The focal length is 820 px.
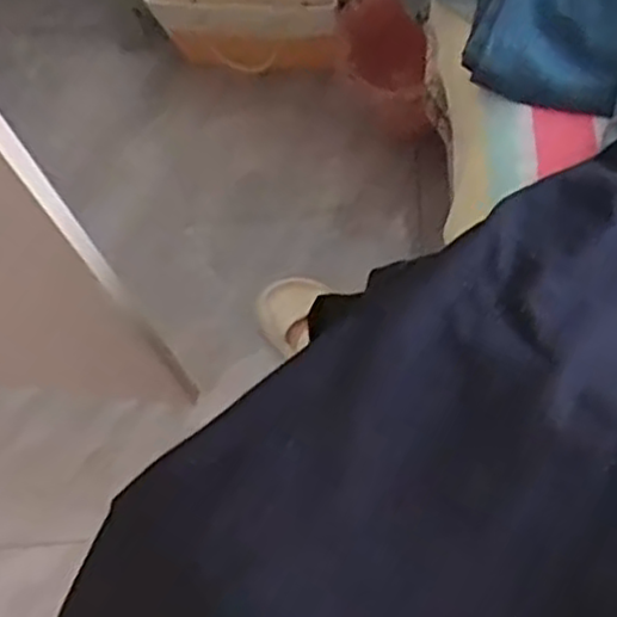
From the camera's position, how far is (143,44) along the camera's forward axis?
134.1 cm

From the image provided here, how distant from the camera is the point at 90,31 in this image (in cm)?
134.4

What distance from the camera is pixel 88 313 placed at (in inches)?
40.33

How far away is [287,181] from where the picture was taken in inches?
51.15

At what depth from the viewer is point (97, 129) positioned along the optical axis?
1.456 m

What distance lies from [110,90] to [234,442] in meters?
1.044

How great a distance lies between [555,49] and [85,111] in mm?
943

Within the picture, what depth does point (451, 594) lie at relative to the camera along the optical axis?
43.9 cm

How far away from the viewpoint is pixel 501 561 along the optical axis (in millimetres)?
443

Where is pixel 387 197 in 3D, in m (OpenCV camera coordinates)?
(0.118, -0.161, 1.195)

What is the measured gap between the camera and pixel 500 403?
18.89 inches

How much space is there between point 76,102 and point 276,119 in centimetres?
38.1

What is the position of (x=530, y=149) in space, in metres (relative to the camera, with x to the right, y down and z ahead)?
(0.197, -0.141, 0.708)

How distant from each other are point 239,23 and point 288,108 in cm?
15.6

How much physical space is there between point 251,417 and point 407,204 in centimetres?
73.4

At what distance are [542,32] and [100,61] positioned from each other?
2.846 feet

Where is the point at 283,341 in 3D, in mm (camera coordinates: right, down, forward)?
(-27, 43, 1081)

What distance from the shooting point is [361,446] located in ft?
1.580
